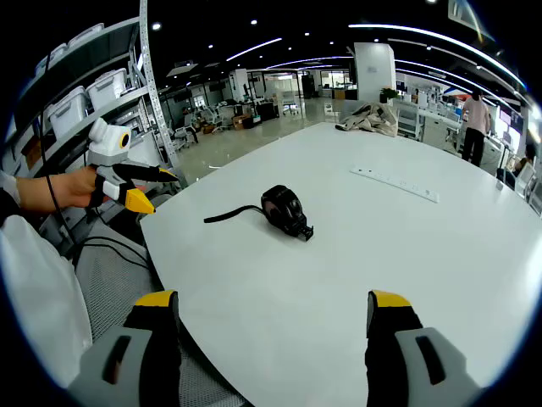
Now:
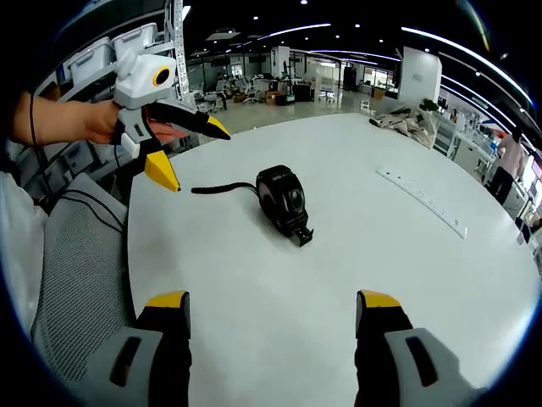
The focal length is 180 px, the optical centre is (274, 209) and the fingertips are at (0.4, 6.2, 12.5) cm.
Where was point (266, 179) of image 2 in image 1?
[270, 197]
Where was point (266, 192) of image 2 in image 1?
[272, 207]
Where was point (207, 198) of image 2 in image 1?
[220, 224]
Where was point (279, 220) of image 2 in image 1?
[286, 225]
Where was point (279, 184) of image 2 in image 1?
[281, 198]
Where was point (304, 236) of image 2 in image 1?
[307, 233]
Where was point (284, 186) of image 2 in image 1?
[285, 199]
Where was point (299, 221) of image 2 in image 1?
[301, 222]
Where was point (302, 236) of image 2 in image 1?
[306, 233]
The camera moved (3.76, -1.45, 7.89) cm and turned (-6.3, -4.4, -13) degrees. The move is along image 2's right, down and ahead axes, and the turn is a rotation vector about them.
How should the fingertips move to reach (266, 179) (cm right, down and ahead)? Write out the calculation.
In image 1: (270, 197)
Lens distortion: small
Without the rotation = (270, 197) rotated by (6.3, 4.4, 13) degrees = (289, 178)
Shift in x = 289 - 266 = 23 px
Pixels from centre = 289 - 274 = 15 px
Depth = (focal length · move right - pixels from centre · move ahead) / shift = (180 · 3.76 - 15 · 7.89) / 23 = (676.8 - 118.35) / 23 = 558.45 / 23 = 24.3 cm
Right of the camera = (x - centre x) · depth / focal length = (266 - 274) · 24.3 / 180 = -1.1 cm
Down from the camera = (y - centre y) · depth / focal length = (179 - 209) · 24.3 / 180 = -4.0 cm
Offset = (right, down, depth) - fingertips = (-1.1, -4.0, 24.3) - (0.4, 6.2, 12.5) = (-1.5, -10.2, 11.8) cm
Is that point where the fingertips would close? no
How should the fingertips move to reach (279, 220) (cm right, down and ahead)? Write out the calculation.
In image 1: (286, 225)
Lens distortion: small
Without the rotation = (286, 225) rotated by (6.3, 4.4, 13) degrees = (298, 209)
Shift in x = 298 - 279 = 19 px
Pixels from centre = 298 - 274 = 24 px
Depth = (focal length · move right - pixels from centre · move ahead) / shift = (180 · 3.76 - 24 · 7.89) / 19 = (676.8 - 189.36) / 19 = 487.44 / 19 = 25.7 cm
Right of the camera = (x - centre x) · depth / focal length = (279 - 274) · 25.7 / 180 = 0.7 cm
Down from the camera = (y - centre y) · depth / focal length = (220 - 209) · 25.7 / 180 = 1.6 cm
Offset = (right, down, depth) - fingertips = (0.7, 1.6, 25.7) - (0.4, 6.2, 12.5) = (0.3, -4.6, 13.2) cm
Is that point where the fingertips would close? no
